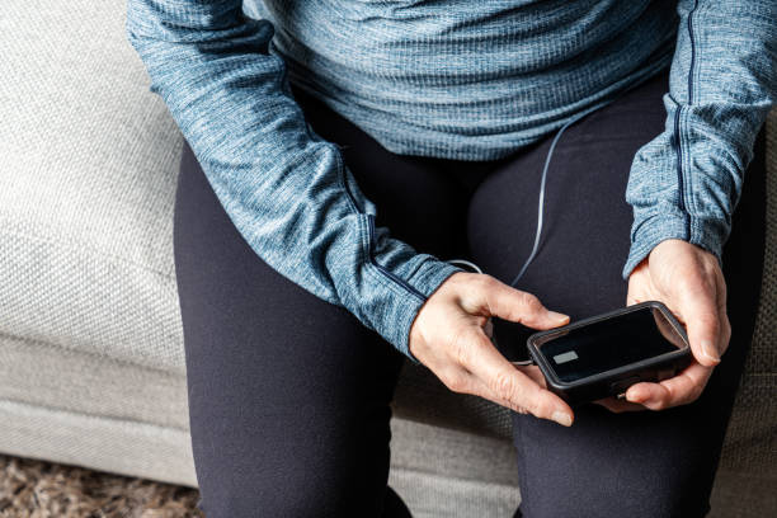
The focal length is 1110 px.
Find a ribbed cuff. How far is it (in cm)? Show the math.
Position in the image: (673, 231)
Edge pixels: (631, 244), (724, 229)
Apparent size = sqrt((724 - 631)**2 + (244 - 229)**2) = 94 px
Actual size ~ 6.8 cm
Depth = focal length * actual size / apparent size = 1110 * 6.8 / 94 = 80.3 cm
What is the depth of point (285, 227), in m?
0.814
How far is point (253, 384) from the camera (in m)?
0.814
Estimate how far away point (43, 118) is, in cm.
100.3
